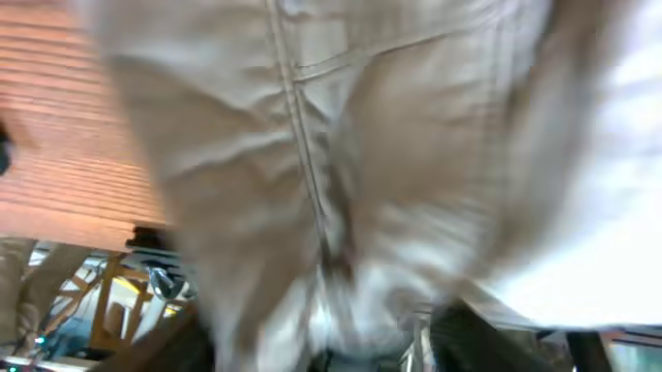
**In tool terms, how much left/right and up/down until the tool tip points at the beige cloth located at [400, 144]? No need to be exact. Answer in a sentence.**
To line the gripper up with the beige cloth located at [400, 144], it should move 4cm to the right and 1cm up.

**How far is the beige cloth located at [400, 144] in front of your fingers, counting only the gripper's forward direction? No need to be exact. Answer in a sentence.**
To be level with the beige cloth located at [400, 144], the gripper must still advance 10cm.

